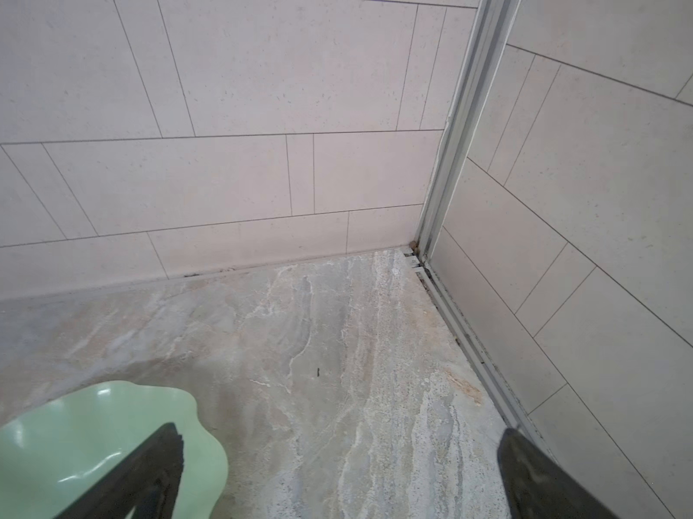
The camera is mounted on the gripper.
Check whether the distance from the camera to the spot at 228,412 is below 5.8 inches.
no

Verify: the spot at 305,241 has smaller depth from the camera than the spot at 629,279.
no

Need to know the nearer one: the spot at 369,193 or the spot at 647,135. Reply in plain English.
It looks like the spot at 647,135 is nearer.

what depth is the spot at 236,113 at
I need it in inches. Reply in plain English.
Maybe 14.4 inches.

